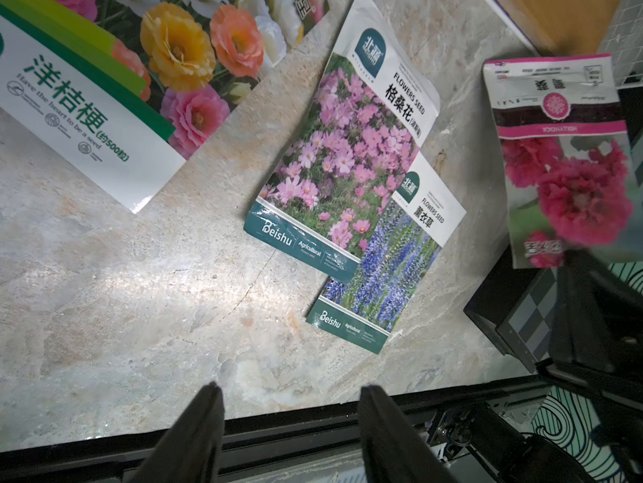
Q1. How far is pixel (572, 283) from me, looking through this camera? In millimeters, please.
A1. 243 millimeters

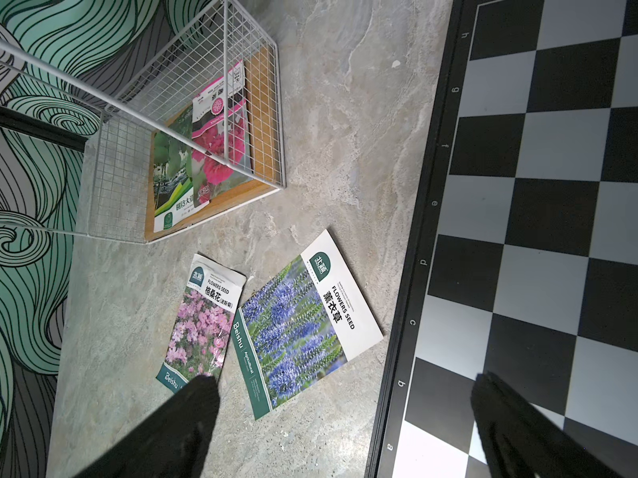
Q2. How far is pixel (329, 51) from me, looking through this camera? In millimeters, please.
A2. 312 millimeters

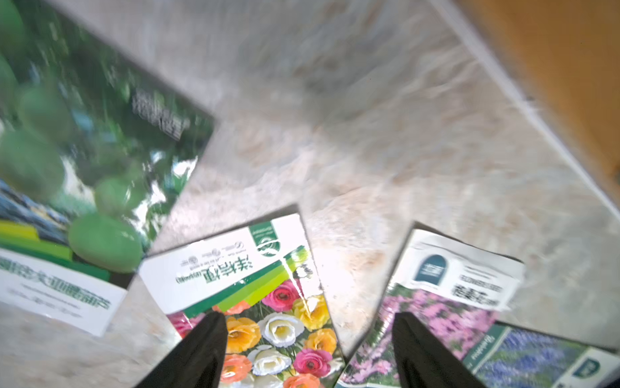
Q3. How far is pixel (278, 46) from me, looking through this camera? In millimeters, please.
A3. 121 millimeters

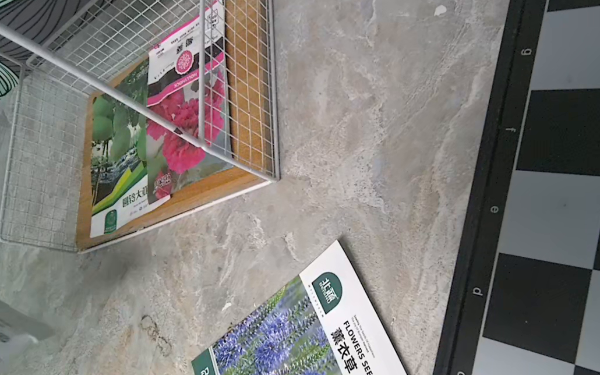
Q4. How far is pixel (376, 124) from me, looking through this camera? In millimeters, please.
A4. 296 millimeters

